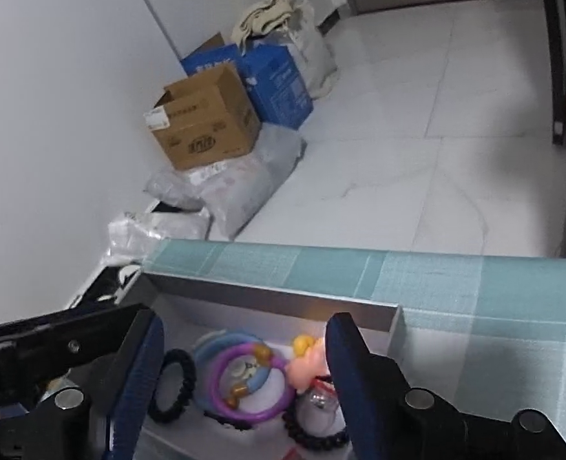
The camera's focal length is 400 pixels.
Operator: Which is the more faraway one, the point at x=442, y=302 or the point at x=219, y=123? Reply in plain English.
Robot: My answer is the point at x=219, y=123.
Operator: which is nearer, the point at x=413, y=362 or the point at x=364, y=215
Reply in plain English.
Robot: The point at x=413, y=362, by the look of it.
Operator: Pick the farther one: the point at x=454, y=375 or the point at x=185, y=98. Reply in plain English.
Robot: Looks like the point at x=185, y=98.
Operator: Could you tell me how far apart the point at x=454, y=375 and the point at x=219, y=123 really are? Reply in plain English.
Robot: I'd say 96.0 centimeters.
Operator: Tell me the distance from the camera to the point at x=77, y=229. Reply in plain English.
Robot: Looks like 98.5 centimeters.
